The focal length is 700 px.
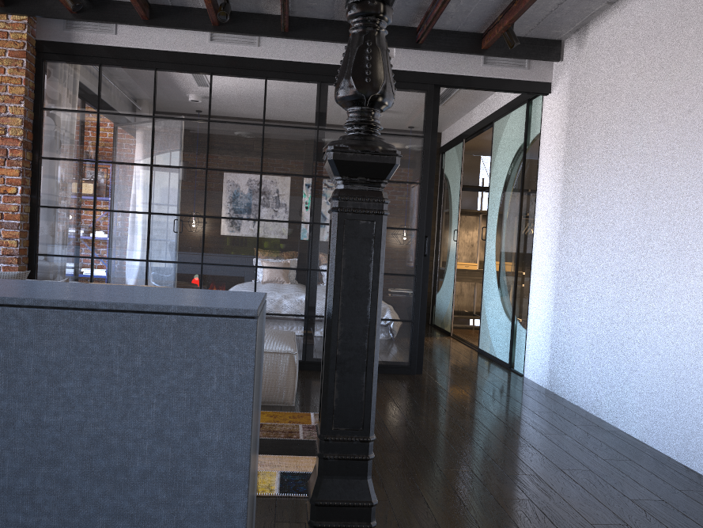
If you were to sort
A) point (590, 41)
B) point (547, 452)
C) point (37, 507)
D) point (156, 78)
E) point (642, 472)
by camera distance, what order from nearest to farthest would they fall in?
point (37, 507), point (642, 472), point (547, 452), point (590, 41), point (156, 78)

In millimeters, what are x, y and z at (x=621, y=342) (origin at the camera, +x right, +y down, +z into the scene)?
(1659, 482, 4299)

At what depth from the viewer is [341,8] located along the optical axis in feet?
16.8

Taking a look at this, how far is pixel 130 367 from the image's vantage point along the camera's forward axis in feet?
5.30

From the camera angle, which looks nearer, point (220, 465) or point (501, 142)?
point (220, 465)

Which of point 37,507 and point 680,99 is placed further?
point 680,99

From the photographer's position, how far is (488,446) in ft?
12.1

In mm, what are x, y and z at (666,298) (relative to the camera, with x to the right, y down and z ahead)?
(1719, 186, 3822)

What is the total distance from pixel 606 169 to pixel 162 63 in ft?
11.2

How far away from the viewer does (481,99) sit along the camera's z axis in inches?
305

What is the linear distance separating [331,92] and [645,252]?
276 centimetres

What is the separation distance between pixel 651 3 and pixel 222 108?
10.3 ft

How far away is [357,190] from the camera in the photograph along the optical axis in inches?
76.2

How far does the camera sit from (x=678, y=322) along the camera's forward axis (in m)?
3.68

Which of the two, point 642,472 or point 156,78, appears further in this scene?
point 156,78

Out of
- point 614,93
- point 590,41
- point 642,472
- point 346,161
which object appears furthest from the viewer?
point 590,41

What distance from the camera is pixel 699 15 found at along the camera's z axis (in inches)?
145

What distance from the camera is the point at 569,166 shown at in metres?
5.29

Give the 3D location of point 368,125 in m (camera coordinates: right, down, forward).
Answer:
(0.05, -0.38, 1.96)

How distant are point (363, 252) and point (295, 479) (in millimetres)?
1405

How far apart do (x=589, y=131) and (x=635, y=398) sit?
1.94m

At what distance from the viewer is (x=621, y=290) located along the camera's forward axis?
433 cm

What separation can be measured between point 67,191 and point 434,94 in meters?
3.01
